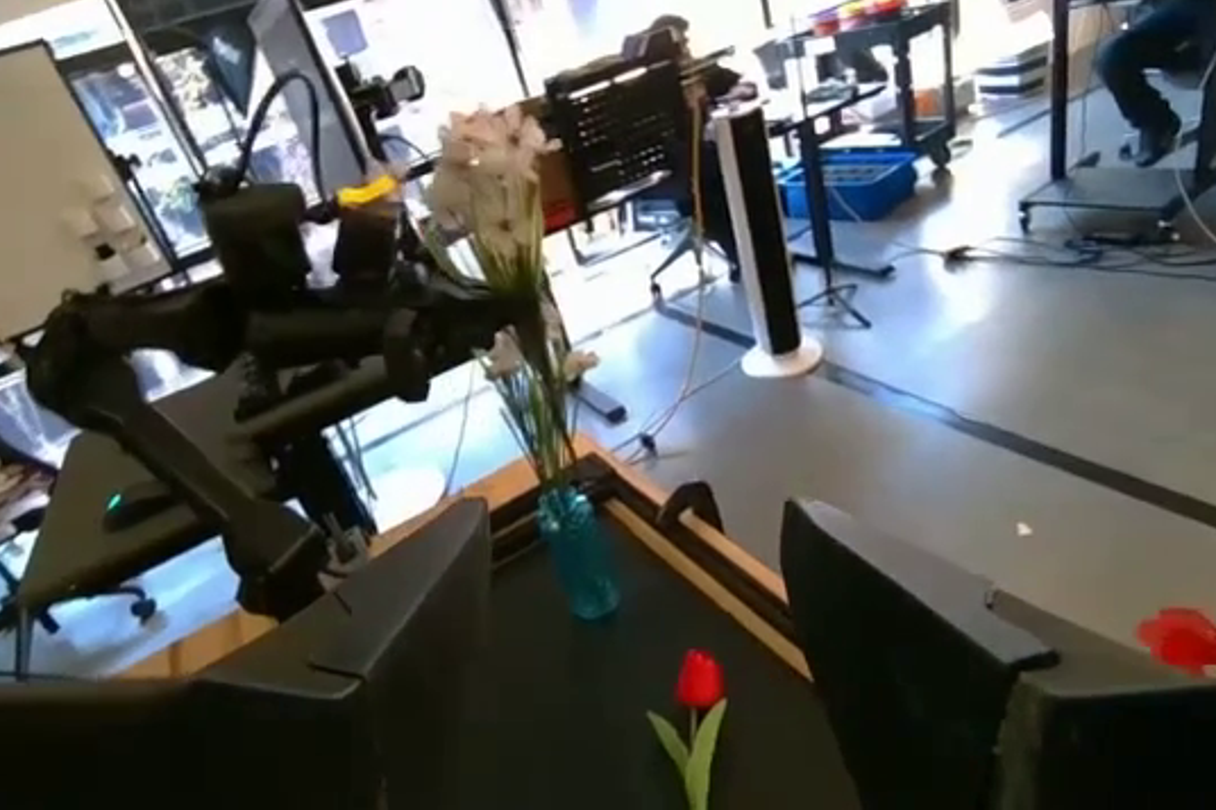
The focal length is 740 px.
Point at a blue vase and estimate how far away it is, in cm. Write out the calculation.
Position in the image: (566, 518)
Edges: (553, 562), (606, 541)
Size in the image = √((606 − 553)² + (562 − 541)²) = 57 px
Physical size ≈ 5.4 cm
Distance = focal length × physical size / size in the image = 740 × 5.4 / 57 = 70.1 cm
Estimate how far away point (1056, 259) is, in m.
2.929
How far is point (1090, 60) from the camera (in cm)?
326.2
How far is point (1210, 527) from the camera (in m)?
1.654
